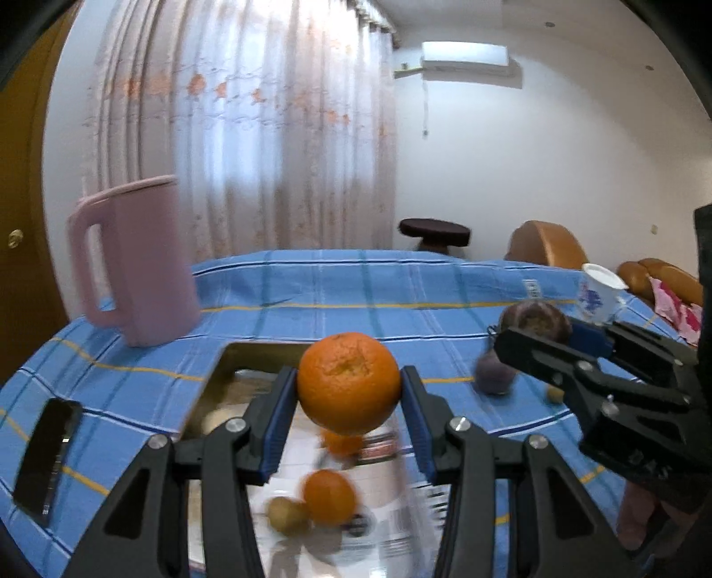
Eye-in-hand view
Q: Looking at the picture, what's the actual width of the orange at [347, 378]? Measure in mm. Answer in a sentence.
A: I'd estimate 42 mm.
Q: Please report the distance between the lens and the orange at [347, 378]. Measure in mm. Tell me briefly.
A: 102 mm, roughly.
